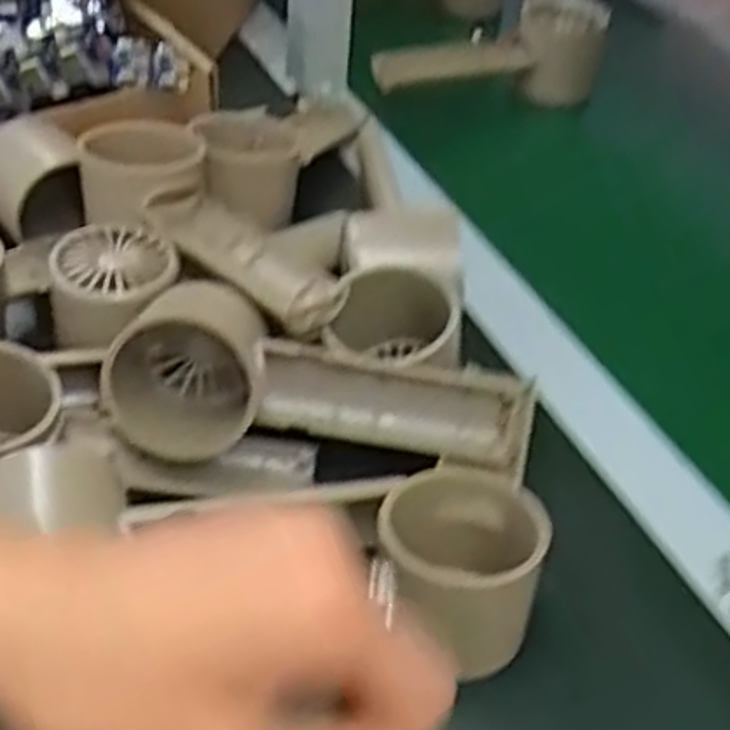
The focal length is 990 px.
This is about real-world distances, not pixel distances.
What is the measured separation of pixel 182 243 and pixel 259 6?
0.350 meters

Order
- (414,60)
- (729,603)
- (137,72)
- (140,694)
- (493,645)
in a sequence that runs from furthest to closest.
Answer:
(414,60) > (137,72) > (729,603) > (493,645) > (140,694)

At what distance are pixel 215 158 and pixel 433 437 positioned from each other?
7.27 inches

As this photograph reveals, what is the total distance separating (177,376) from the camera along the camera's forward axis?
42.6 centimetres

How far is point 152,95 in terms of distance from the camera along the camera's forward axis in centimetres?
54.5

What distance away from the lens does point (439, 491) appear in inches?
14.01

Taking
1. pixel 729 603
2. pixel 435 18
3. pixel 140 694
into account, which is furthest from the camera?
pixel 435 18

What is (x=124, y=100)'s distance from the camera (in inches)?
21.18

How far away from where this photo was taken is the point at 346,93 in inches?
25.59

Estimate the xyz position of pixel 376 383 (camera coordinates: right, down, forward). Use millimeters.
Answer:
(5, 7, 398)

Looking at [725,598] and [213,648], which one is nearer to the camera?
[213,648]

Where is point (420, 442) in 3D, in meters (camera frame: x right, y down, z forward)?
(0.023, 0.032, 0.407)

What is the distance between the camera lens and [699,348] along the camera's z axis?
27.25 inches

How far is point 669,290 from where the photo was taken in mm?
699

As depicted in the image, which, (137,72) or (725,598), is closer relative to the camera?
(725,598)

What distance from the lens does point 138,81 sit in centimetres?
53.8

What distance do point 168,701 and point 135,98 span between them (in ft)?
1.333

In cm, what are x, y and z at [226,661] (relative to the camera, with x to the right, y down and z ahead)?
(-2.9, 6.2, 20.5)

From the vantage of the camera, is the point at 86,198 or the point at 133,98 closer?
the point at 86,198

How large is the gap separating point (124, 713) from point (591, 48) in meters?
0.575

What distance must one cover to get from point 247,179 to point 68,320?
12.3cm

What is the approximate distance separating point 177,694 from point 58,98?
397mm

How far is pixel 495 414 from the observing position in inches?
15.85
